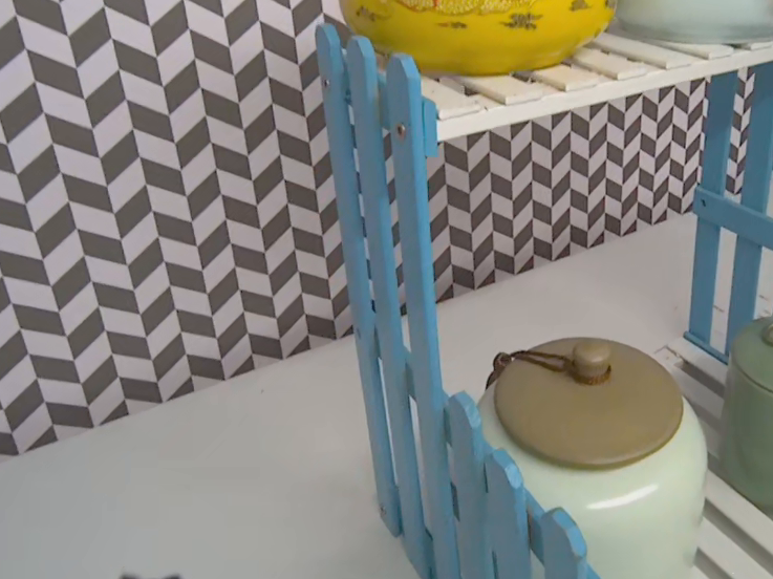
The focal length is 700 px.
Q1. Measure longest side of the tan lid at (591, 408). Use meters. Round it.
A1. 0.10 meters

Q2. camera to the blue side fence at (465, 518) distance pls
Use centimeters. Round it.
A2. 32 centimeters

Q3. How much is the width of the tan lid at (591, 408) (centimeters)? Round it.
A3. 6 centimeters

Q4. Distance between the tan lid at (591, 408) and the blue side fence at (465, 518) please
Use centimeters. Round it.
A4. 8 centimeters

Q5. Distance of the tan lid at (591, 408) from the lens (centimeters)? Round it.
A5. 36 centimeters

